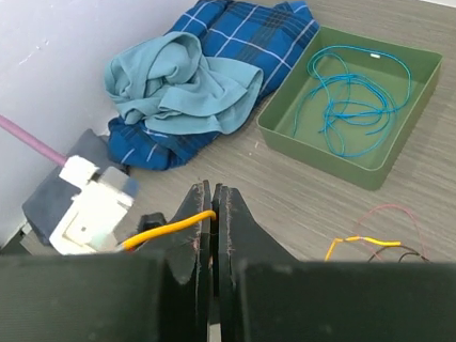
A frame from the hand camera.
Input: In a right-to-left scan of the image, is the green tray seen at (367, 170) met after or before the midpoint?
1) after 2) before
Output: 2
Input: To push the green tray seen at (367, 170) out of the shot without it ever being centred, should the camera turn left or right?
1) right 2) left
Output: 2
